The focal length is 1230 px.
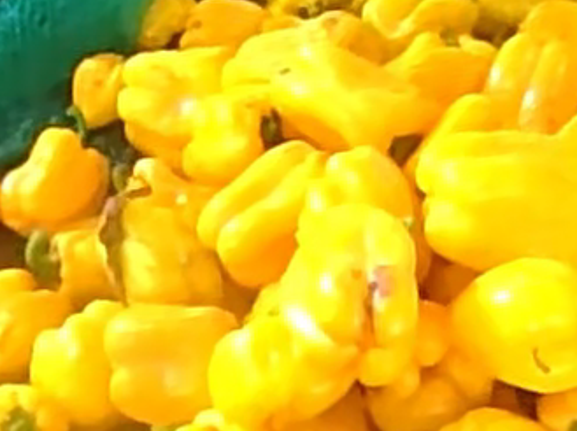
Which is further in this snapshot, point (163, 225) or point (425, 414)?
point (163, 225)

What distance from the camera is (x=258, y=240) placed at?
31.71 inches

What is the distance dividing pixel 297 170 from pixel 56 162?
23.4cm

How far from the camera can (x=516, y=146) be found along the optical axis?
0.750 m

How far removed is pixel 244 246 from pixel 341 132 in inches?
3.92

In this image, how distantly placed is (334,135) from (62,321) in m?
0.227

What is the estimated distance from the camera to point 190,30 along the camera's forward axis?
1.026 metres

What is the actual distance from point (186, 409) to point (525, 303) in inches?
8.96

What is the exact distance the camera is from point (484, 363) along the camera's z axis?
67.1 cm

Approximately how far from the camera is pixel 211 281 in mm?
818

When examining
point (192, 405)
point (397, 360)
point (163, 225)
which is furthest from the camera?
point (163, 225)

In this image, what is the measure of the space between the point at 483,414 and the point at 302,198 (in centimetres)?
18.9

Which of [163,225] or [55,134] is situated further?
[55,134]

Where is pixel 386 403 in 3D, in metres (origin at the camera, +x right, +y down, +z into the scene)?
(0.057, 0.110, 0.718)

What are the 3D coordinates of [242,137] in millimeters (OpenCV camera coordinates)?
(-32, -55, 873)

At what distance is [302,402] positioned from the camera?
0.692 m

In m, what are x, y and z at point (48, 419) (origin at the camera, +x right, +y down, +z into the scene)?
(-0.155, 0.132, 0.799)

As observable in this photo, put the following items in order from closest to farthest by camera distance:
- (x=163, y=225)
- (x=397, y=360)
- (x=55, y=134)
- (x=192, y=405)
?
(x=397, y=360)
(x=192, y=405)
(x=163, y=225)
(x=55, y=134)

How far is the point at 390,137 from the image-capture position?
81.1 cm

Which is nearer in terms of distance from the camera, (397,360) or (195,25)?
(397,360)

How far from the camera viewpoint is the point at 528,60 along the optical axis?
891mm

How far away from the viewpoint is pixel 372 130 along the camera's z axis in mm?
813

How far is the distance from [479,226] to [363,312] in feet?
0.350
